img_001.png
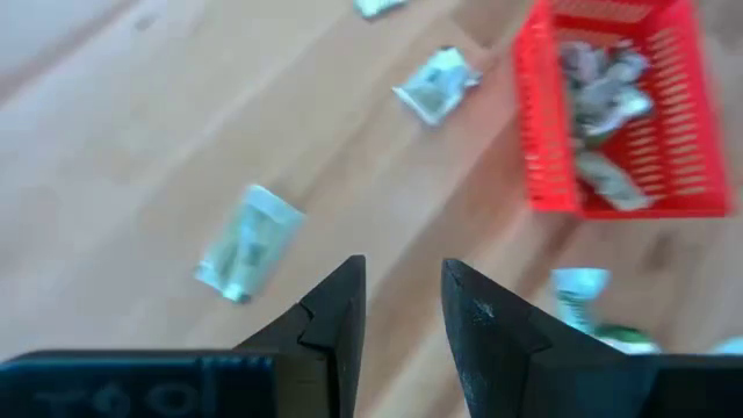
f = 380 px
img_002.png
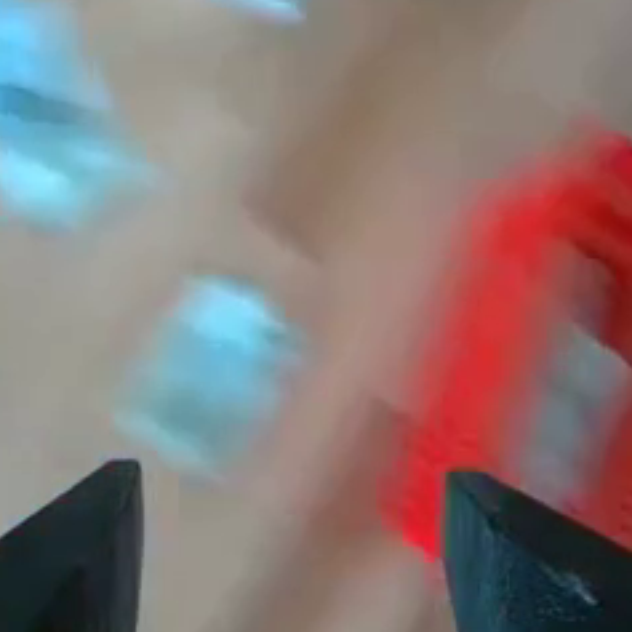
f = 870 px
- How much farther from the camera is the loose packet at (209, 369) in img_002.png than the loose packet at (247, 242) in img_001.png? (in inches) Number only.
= 2.3
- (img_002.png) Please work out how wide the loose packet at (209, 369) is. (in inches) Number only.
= 1.8
